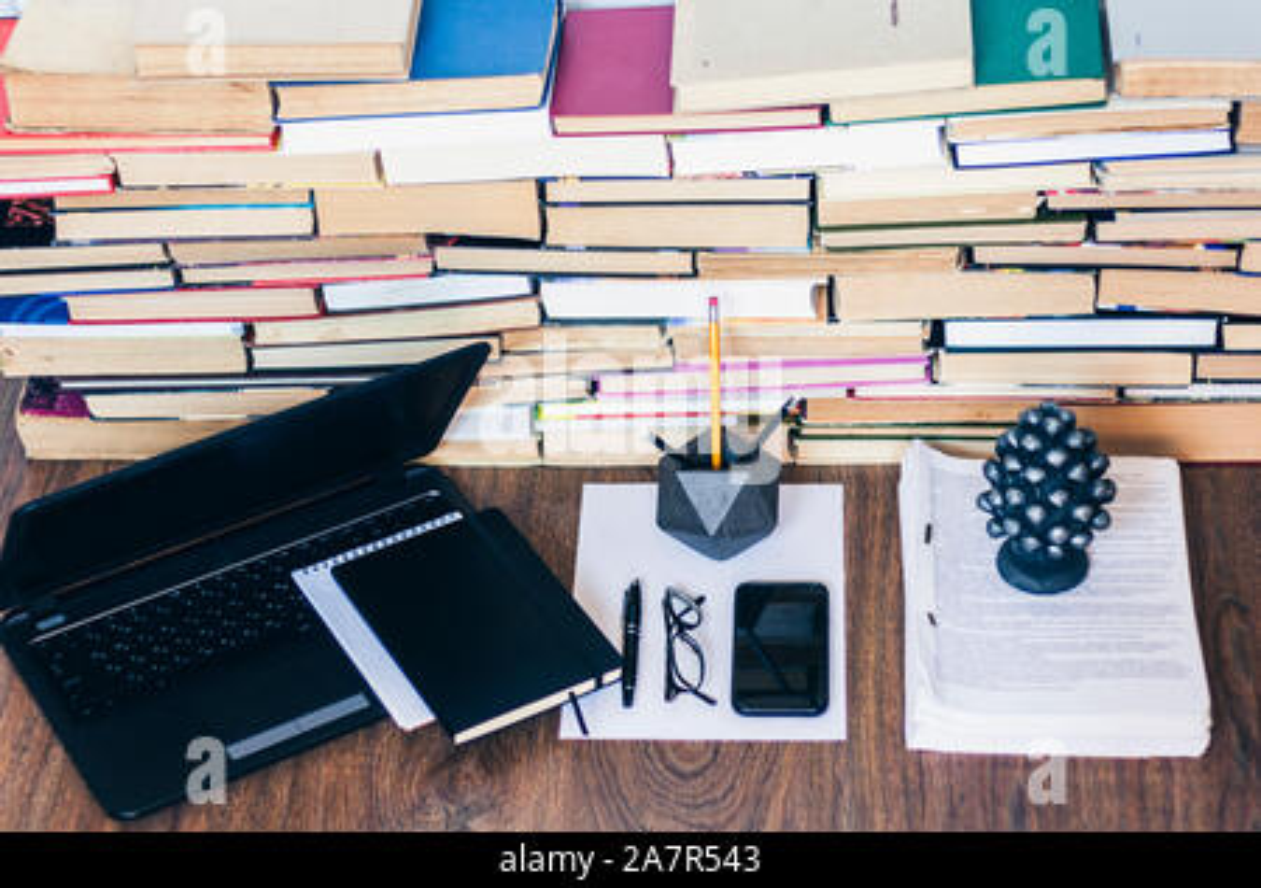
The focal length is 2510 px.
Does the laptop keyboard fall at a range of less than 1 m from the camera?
no

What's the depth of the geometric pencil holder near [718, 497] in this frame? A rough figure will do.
~1.9 m

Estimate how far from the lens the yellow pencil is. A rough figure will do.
~1.9 m

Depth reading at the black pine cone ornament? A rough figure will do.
~1.8 m

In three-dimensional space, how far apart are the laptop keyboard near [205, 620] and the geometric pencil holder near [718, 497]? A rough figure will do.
~0.4 m

